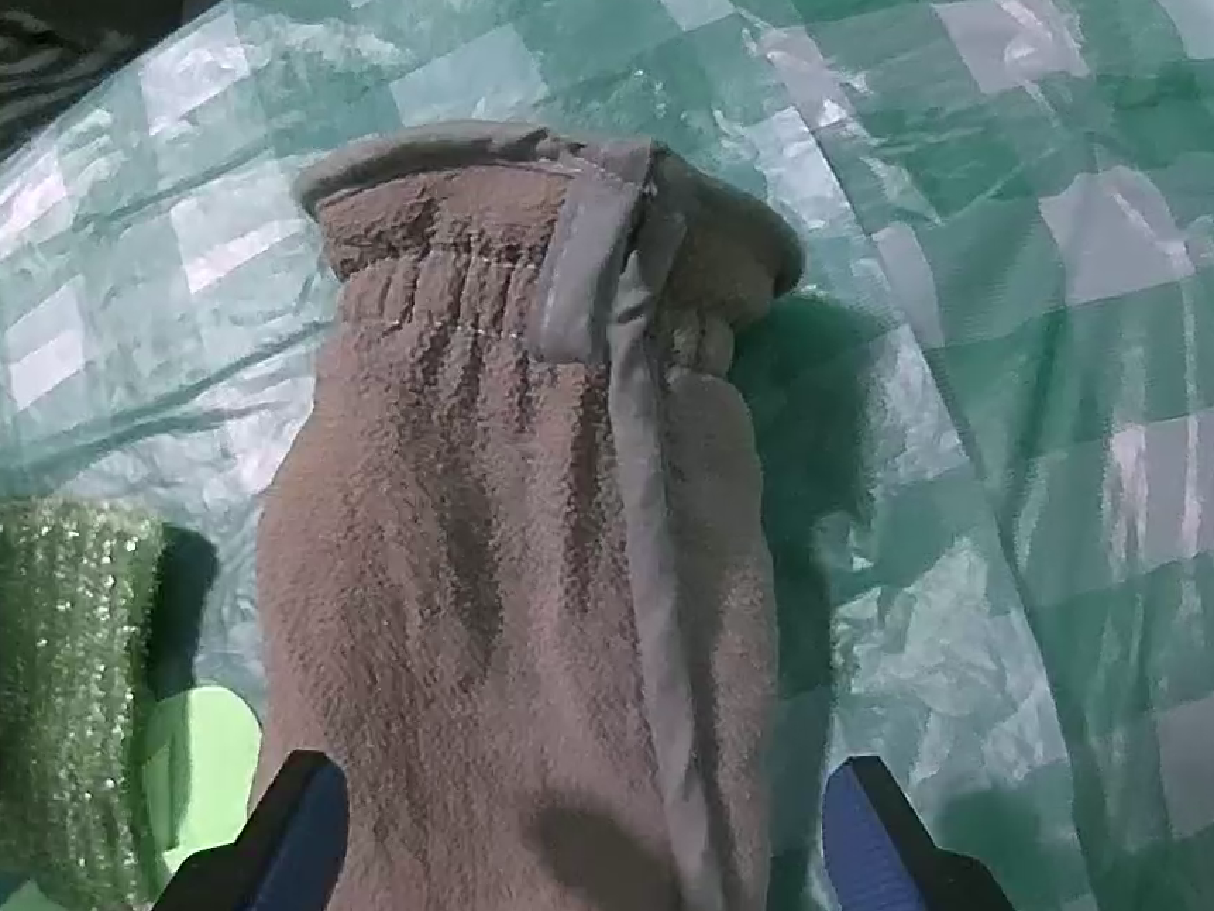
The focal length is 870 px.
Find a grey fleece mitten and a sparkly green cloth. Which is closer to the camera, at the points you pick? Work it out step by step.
Grey fleece mitten: pixel (512, 546), depth ≈ 14.8 cm
Sparkly green cloth: pixel (65, 564), depth ≈ 19.2 cm
Depths: 14.8 < 19.2
Closer: grey fleece mitten
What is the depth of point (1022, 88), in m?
0.167
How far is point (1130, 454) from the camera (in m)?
0.157
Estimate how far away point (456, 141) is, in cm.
13.8
